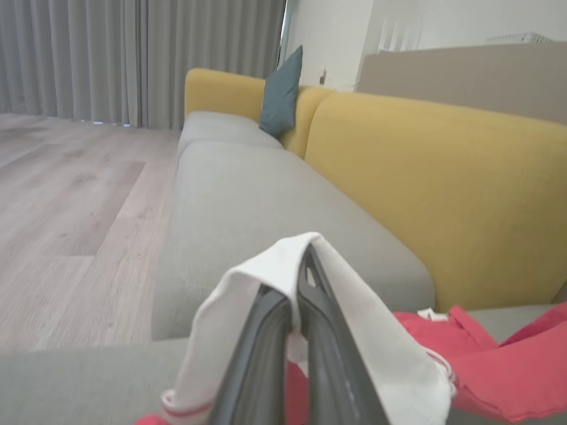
Question: More than 800 mm between the camera and the pale wood floor near <22, 207>?
(a) No (b) Yes
Answer: b

Question: What depth does the camera see the teal cushion near <282, 95> at?
(a) 1666 mm (b) 1097 mm
Answer: a

Question: Tell me the distance from the camera to the yellow backrest near <447, 189>.
(a) 644 mm (b) 1220 mm (c) 339 mm
Answer: a

